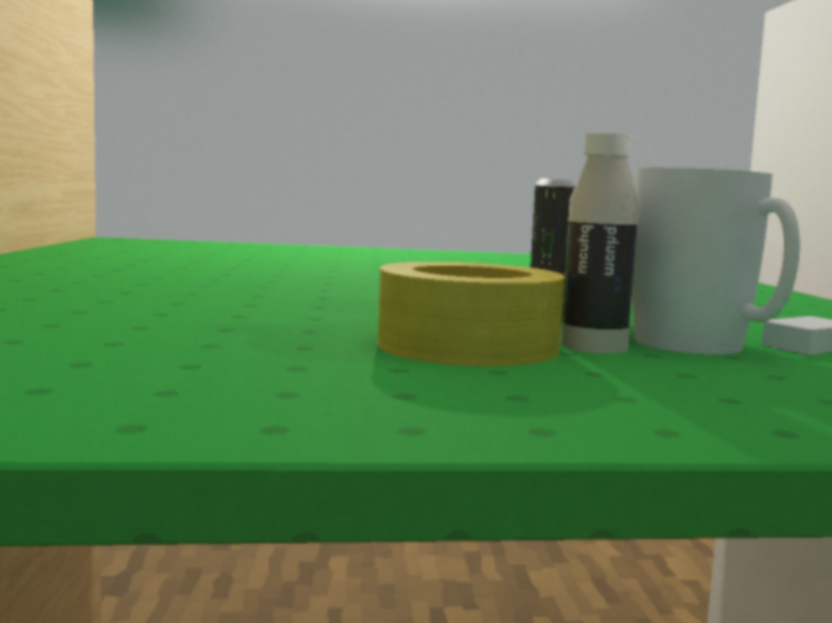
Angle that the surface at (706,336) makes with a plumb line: 9 degrees
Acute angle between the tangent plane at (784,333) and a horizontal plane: 89 degrees
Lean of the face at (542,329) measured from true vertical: 0 degrees
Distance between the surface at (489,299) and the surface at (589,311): 9 centimeters
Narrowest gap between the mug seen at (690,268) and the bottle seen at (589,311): 1 centimeter
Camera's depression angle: 9 degrees
